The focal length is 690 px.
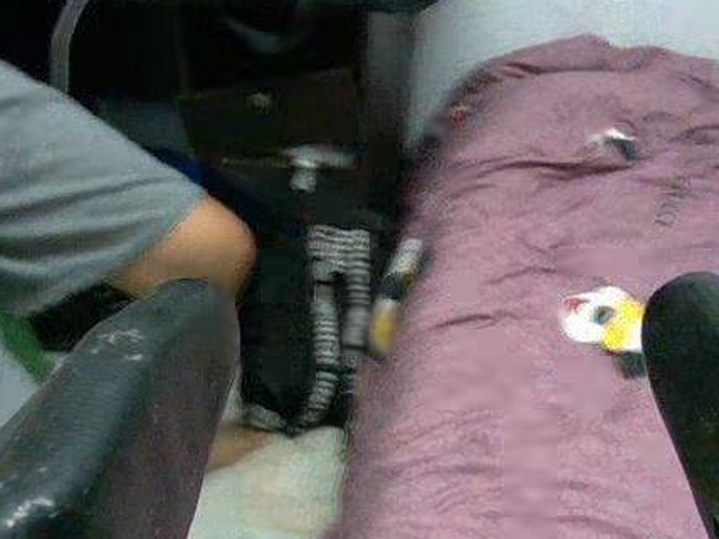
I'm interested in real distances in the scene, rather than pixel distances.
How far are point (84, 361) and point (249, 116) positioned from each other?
3.262 ft

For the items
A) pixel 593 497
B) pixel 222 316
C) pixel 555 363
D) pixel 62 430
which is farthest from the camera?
pixel 555 363

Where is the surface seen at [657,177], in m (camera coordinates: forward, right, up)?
(0.939, 0.423, 0.131)

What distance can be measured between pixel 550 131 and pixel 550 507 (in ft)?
2.153

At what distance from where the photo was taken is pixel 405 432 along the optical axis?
0.584 m

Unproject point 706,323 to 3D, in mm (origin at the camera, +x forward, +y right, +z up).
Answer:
(84, 44, -7)

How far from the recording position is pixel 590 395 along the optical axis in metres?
0.603

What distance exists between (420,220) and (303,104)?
0.817 ft

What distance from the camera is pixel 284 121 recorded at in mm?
1025

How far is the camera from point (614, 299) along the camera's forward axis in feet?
2.348

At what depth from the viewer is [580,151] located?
0.973 m

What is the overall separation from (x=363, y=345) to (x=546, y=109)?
0.467 m

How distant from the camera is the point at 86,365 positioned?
0.236 ft

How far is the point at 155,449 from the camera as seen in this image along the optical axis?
7.2cm

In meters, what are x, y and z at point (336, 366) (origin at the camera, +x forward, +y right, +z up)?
(1.069, -0.035, -0.153)

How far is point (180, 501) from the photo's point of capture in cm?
8.1

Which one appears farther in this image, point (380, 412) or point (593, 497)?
point (380, 412)

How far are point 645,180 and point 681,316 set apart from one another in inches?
36.39

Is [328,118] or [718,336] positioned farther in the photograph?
[328,118]

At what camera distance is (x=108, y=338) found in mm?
77

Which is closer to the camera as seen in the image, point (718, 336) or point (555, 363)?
point (718, 336)

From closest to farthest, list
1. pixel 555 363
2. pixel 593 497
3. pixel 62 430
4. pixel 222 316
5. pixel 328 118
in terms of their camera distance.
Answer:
pixel 62 430
pixel 222 316
pixel 593 497
pixel 555 363
pixel 328 118

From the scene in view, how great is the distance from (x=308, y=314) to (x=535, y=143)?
436mm
